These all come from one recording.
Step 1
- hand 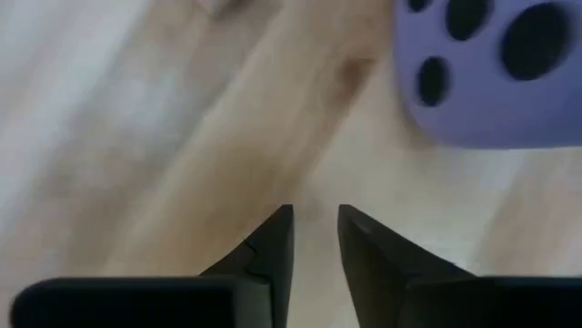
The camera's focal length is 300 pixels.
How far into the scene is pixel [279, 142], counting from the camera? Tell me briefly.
That's 110 mm.
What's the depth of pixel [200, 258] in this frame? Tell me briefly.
Looks like 104 mm.
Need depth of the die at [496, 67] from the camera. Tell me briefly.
83 mm or so.
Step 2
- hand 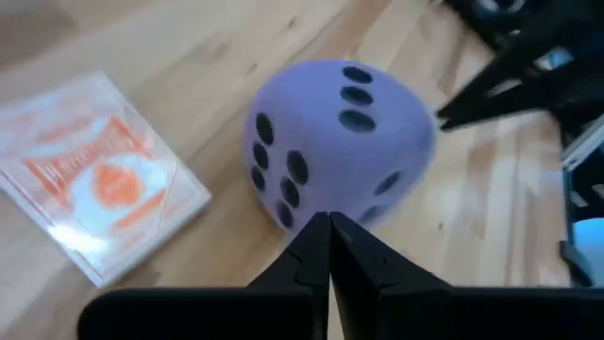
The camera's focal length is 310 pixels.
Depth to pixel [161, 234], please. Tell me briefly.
Depth: 147 mm.
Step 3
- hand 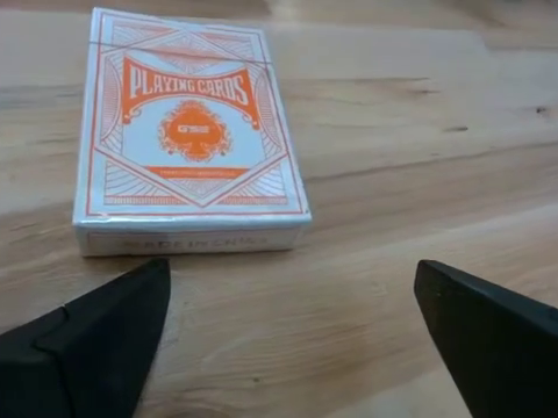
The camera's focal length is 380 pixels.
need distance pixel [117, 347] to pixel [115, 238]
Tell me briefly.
About 28 mm.
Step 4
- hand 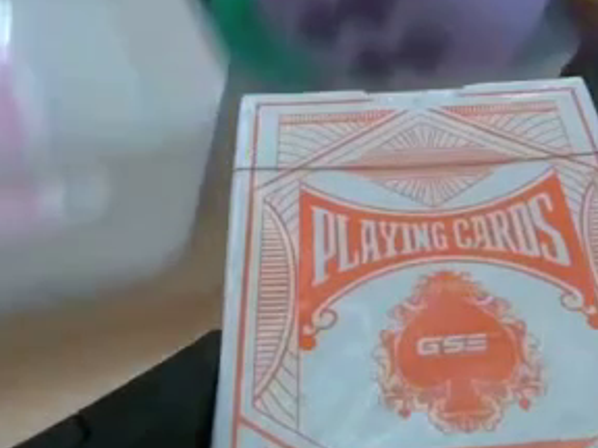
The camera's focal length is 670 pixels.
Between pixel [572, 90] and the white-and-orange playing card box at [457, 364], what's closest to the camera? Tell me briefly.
The white-and-orange playing card box at [457, 364] is closer to the camera.
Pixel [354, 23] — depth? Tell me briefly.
It's about 211 mm away.
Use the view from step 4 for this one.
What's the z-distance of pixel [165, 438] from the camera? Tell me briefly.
About 76 mm.
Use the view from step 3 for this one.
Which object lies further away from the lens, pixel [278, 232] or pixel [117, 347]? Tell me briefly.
Probably pixel [278, 232].
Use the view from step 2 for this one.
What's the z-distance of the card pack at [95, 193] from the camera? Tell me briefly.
It's roughly 140 mm from the lens.
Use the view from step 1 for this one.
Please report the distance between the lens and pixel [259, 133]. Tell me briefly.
Depth: 108 mm.
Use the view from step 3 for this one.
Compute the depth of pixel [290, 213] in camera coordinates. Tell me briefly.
Around 104 mm.
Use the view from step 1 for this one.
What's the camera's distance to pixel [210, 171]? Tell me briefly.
Close to 104 mm.
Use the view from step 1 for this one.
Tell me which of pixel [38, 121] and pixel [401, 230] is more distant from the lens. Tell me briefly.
Pixel [401, 230].
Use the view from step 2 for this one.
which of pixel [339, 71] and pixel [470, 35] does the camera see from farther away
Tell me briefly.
The farther one is pixel [470, 35].
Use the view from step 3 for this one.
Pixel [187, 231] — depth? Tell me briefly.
Its depth is about 97 mm.
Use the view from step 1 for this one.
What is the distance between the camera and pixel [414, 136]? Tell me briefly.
124 mm from the camera.
